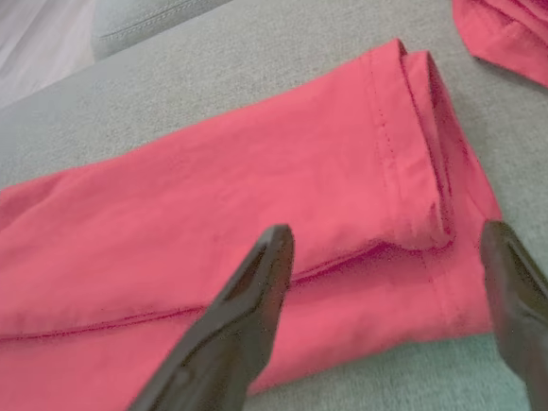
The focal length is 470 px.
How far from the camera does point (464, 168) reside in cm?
15.5

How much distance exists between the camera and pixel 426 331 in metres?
0.131

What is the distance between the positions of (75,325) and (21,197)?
3.70 inches

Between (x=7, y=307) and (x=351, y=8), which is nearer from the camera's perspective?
(x=7, y=307)

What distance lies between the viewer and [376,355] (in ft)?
0.474

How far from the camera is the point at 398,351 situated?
5.59 inches

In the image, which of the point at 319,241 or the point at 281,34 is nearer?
the point at 319,241

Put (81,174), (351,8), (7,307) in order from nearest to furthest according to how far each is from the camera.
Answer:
1. (7,307)
2. (81,174)
3. (351,8)

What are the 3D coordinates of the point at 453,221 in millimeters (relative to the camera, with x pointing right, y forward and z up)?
(58, 145, -5)

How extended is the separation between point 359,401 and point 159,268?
93 mm

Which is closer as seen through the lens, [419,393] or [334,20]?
[419,393]

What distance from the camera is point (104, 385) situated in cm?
18.2

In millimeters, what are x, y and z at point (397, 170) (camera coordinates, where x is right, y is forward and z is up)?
(41, 150, 12)

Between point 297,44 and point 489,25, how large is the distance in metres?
0.111

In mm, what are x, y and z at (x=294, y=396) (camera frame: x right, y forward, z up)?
(7, 151, -61)

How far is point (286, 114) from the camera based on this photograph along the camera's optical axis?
19.9cm

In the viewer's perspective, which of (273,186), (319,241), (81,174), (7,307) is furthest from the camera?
(81,174)

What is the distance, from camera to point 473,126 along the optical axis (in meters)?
0.173

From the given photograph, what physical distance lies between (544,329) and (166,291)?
0.142 metres

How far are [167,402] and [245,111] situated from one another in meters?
0.159

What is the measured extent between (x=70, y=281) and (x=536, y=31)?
20.9cm

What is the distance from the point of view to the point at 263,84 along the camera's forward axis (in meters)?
0.255

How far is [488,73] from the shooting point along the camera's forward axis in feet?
0.606
